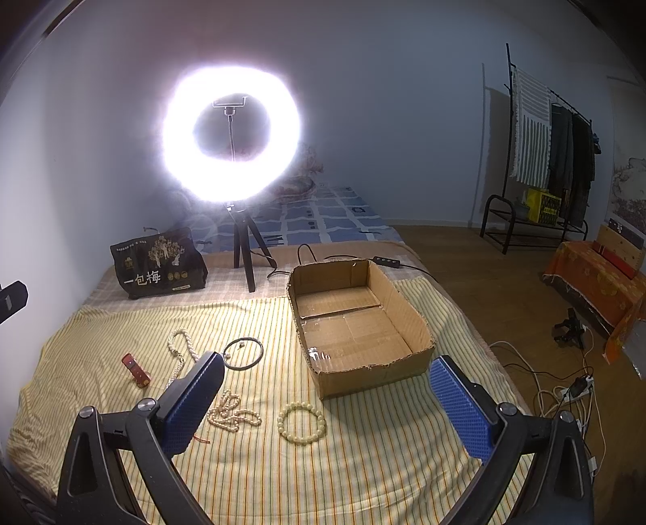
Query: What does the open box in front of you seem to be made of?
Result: Cardboard
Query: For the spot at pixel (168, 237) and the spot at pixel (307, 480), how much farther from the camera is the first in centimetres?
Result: ~26.2 cm.
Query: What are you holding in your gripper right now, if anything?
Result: Nothing
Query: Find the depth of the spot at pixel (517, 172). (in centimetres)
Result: ~131.5 cm.
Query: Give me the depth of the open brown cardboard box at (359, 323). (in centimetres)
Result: ~42.4 cm.
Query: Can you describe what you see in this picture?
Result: Two gripper fingers with blue pads reach over a striped cloth holding an open box, a beaded loop, a dark ring, a light-coloured cord and a small red item, with a black bag, a lit ring light on a tripod and a clothes rack further back in the room.
